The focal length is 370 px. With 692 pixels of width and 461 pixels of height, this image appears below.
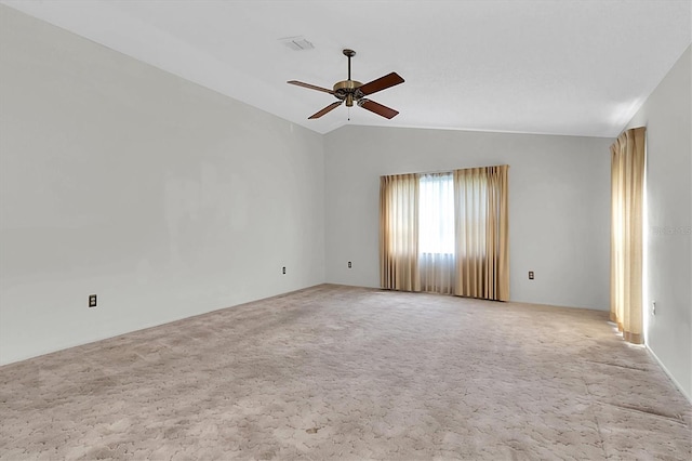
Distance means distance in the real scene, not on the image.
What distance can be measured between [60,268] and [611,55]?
497 centimetres

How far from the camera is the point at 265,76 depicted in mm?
4609

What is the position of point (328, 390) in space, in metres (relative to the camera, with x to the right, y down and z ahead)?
(-0.13, 1.14, 2.62)

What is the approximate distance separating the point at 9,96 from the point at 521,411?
4668mm

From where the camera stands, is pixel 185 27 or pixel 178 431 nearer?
pixel 178 431

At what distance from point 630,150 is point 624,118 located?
79 centimetres

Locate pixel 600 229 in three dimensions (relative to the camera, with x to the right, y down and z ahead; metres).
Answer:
(3.53, -0.01, 5.09)

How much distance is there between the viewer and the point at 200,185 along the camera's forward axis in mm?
4852

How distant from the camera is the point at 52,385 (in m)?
2.70

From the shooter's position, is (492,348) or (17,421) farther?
(492,348)

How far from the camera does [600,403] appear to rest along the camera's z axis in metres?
2.39

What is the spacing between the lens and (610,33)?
94.2 inches

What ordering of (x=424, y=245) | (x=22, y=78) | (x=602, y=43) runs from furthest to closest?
(x=424, y=245)
(x=22, y=78)
(x=602, y=43)

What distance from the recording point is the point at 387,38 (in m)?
3.07

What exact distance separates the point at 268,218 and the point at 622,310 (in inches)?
188

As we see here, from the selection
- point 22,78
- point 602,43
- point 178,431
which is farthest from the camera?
point 22,78

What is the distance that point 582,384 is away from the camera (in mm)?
2676

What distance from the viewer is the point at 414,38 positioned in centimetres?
298

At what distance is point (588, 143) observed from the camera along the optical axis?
514cm

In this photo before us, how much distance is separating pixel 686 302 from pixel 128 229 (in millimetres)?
4967

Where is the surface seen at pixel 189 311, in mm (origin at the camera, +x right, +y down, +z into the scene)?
(-1996, 1029, 4691)

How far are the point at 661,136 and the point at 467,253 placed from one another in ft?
10.3

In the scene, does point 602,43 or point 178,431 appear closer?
point 178,431
